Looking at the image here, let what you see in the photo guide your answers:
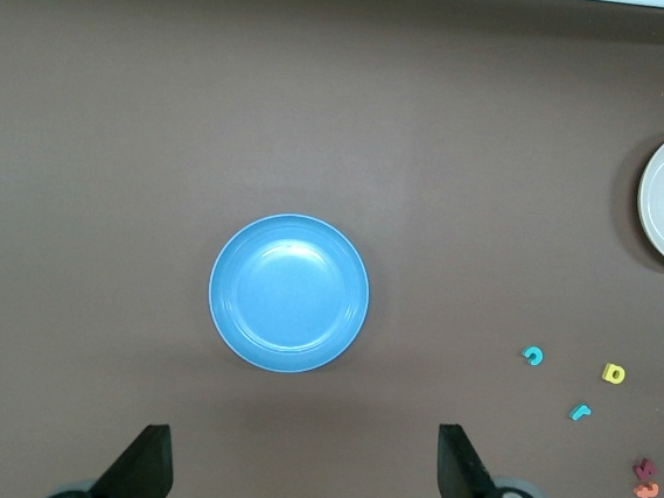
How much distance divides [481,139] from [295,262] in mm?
294

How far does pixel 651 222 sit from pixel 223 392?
612 millimetres

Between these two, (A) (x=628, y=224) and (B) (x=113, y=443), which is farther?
(A) (x=628, y=224)

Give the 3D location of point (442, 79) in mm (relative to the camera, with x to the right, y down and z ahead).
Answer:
(146, -222, 599)

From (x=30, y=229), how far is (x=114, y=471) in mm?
559

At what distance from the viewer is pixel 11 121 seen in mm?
567

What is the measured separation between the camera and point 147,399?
0.57 m

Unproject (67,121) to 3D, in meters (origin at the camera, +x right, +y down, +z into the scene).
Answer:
(-0.333, -0.160, 0.571)

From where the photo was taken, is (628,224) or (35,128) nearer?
(35,128)

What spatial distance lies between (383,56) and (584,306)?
42.8 cm

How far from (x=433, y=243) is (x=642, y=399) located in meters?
0.36

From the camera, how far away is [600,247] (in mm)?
607

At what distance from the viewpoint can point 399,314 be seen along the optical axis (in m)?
0.59

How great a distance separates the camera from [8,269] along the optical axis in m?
0.56

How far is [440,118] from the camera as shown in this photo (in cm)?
59.8

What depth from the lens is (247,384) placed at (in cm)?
57.9

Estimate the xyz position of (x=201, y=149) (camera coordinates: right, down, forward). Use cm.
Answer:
(-16.6, -12.6, 58.0)

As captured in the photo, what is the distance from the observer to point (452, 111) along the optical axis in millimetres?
599

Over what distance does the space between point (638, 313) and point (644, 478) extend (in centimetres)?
22.7

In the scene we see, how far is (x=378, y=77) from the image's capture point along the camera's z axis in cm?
59.4
